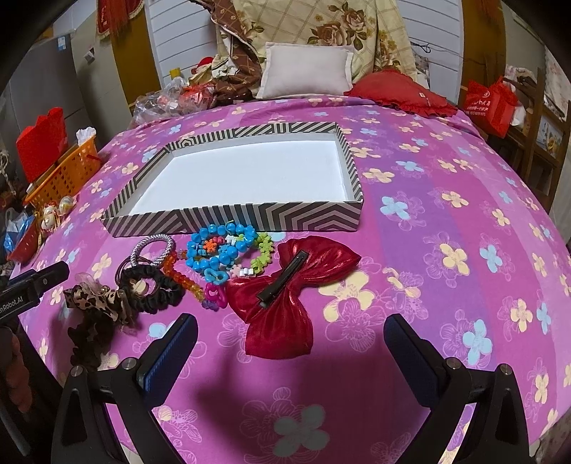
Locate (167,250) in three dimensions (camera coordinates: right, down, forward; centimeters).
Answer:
(-12.4, -0.4, 20.4)

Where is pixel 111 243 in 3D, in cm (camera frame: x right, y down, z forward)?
(-25.0, -1.5, 23.9)

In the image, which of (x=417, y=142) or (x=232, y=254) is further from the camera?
(x=417, y=142)

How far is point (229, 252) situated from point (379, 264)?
0.130m

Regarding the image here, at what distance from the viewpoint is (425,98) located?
1.515ft

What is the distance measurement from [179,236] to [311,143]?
255 millimetres

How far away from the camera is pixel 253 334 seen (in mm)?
138

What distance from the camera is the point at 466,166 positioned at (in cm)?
29.0

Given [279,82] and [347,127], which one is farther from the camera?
[279,82]

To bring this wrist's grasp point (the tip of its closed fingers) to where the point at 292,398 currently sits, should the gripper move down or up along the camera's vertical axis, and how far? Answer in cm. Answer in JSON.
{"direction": "down", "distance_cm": 5.8}

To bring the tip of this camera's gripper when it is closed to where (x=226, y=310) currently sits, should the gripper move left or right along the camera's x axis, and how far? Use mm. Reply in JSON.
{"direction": "left", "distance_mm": 49}

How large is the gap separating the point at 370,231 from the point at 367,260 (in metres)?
0.037

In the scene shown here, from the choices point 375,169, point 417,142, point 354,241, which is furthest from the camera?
point 417,142

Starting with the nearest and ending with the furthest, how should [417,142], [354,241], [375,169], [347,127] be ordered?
1. [354,241]
2. [375,169]
3. [417,142]
4. [347,127]

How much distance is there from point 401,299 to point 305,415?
0.114m

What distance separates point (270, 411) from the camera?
4.59 inches

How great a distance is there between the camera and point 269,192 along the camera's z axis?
0.842ft

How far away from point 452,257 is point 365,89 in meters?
0.734

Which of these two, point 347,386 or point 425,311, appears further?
point 425,311

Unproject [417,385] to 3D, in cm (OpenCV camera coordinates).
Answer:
(5.3, 5.4, 6.7)

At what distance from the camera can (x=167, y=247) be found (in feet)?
0.675

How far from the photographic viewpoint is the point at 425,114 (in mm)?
474

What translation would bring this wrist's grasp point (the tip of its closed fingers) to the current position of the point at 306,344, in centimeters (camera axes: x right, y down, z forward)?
(1.2, 2.5, 1.0)

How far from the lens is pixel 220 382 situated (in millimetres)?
131

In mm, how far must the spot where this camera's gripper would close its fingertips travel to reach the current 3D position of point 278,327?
18

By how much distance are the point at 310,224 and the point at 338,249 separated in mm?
44

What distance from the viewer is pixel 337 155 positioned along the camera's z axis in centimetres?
30.5
